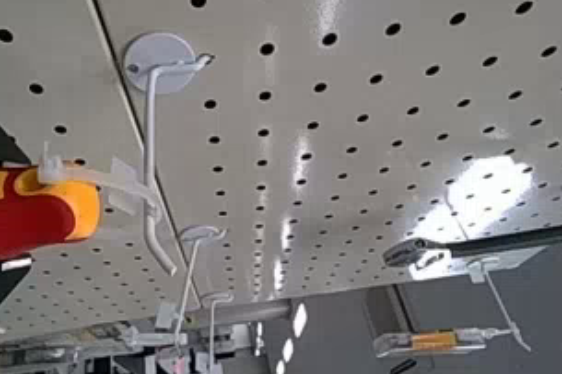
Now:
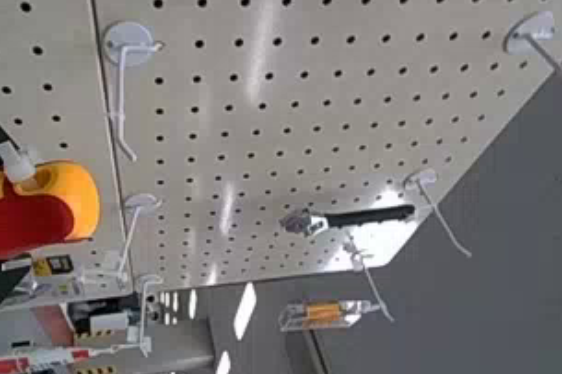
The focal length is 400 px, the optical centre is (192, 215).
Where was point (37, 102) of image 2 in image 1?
[52, 147]
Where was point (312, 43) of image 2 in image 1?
[452, 23]
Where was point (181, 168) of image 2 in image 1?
[248, 197]
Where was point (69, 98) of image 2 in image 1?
[91, 138]
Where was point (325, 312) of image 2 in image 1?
[436, 341]
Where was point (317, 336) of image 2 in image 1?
[401, 288]
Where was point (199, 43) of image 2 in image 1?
[268, 47]
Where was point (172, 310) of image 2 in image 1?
hidden
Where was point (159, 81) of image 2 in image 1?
[211, 105]
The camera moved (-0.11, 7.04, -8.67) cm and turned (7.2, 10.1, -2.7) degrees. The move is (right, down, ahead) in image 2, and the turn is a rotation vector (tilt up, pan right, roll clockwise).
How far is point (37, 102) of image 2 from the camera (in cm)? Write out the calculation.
In image 1: (52, 147)
Lens distortion: small
Without the rotation = (52, 147) rotated by (-7.2, -10.1, 2.7) degrees = (-28, 186)
Disparity in y = 186 - 102 = 84 px
Pixels from centre = 186 - 215 = -29 px
Depth = (focal length * move down - pixels from centre * move ahead) / disparity = (400 * 7.04 - (-29) * (-8.67)) / 84 = (2816 - 251.43) / 84 = 2564.57 / 84 = 30.5 cm
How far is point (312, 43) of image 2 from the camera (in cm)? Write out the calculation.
In image 1: (452, 23)
Lens distortion: small
Without the rotation = (452, 23) rotated by (-7.2, -10.1, 2.7) degrees = (358, 105)
Disparity in y = 105 - 43 = 62 px
Pixels from centre = 105 - 215 = -110 px
Depth = (focal length * move down - pixels from centre * move ahead) / disparity = (400 * 7.04 - (-110) * (-8.67)) / 62 = (2816 - 953.7) / 62 = 1862.3 / 62 = 30.0 cm
